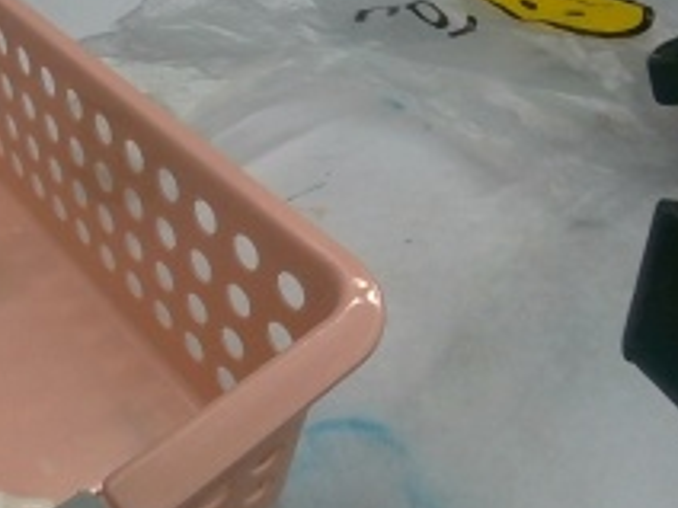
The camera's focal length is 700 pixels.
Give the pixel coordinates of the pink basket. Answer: x=244, y=282
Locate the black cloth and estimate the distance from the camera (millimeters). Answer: I can't find the black cloth in this picture.
